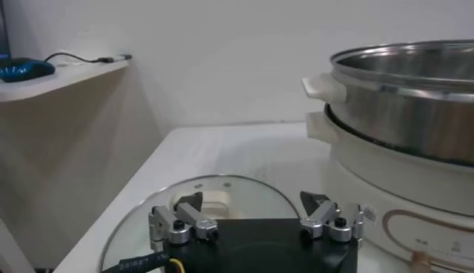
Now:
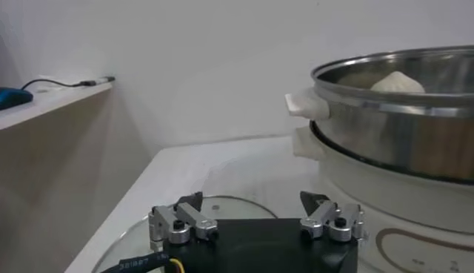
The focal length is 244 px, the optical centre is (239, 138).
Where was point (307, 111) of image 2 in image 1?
[325, 94]
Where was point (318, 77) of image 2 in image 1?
[337, 62]
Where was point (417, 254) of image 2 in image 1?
[421, 235]
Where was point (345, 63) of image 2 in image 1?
[364, 51]
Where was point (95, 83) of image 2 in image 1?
[112, 60]
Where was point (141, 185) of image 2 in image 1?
[154, 162]
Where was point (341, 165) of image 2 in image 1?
[354, 147]
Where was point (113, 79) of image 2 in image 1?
[130, 57]
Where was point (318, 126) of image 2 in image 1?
[333, 110]
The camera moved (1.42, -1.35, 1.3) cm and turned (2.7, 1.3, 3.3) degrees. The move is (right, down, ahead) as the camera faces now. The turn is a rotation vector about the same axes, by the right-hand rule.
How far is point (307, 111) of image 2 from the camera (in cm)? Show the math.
In image 1: (325, 94)
Lens distortion: small
With the camera's turn undone = (325, 94) rotated by (-2.7, -1.3, -3.3) degrees = (316, 101)
Shift in y = 101 - 111 = -10 px
Pixels from centre = 101 - 138 = -37 px
Depth = (focal length × move down - pixels from centre × move ahead) / shift = (244 × (-1.35) - (-37) × 1.3) / (-10) = (-329.4 - (-48.1)) / (-10) = -281.3 / (-10) = 28.1 cm
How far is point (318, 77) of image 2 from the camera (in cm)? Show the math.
In image 1: (337, 62)
Lens distortion: small
With the camera's turn undone = (337, 62) rotated by (-2.7, -1.3, -3.3) degrees = (325, 70)
Shift in x = 325 - 318 = 7 px, too small to triangulate
Depth by eye ≈ 35.0 cm
